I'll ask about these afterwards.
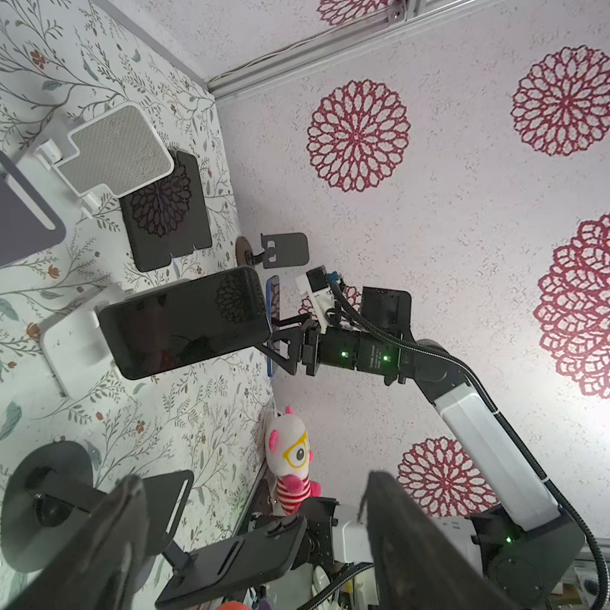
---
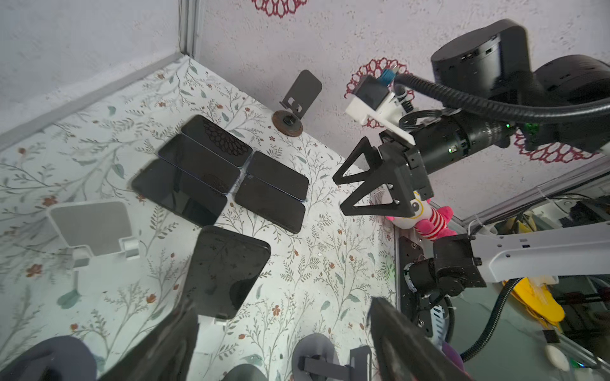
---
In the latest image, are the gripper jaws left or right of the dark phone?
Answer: right
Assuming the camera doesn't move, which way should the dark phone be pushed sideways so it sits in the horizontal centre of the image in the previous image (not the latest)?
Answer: right
